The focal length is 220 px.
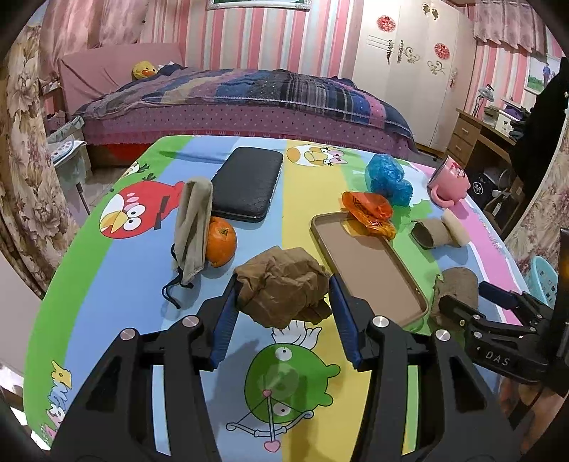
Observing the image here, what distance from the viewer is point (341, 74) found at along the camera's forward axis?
2294 millimetres

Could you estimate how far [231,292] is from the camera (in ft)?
0.315

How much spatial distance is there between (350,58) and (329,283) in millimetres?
2999

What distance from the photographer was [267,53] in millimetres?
2172

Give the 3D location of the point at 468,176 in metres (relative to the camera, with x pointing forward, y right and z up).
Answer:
(1.490, 1.731, 0.466)

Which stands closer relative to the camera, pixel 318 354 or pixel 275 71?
pixel 318 354

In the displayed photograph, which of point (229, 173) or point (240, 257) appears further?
point (229, 173)

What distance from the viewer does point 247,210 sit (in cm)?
23.5

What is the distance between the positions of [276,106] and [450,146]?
1920mm

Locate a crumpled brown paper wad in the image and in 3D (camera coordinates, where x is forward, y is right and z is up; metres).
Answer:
[283, 290], at (0.101, -0.001, -0.030)

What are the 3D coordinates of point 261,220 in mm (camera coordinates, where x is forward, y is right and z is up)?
(243, -25, 6)

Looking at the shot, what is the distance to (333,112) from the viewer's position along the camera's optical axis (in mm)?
920

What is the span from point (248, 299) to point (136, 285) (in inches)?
5.27

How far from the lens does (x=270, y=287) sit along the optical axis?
10.2cm

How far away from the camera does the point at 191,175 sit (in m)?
0.296

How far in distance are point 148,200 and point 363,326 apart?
0.921 ft

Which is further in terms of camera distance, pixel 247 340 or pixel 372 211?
pixel 372 211

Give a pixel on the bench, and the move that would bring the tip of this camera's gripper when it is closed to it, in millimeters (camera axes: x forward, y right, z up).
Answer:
[114,284], offset (26, -160, -21)

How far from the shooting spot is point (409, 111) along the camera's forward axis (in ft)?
6.537
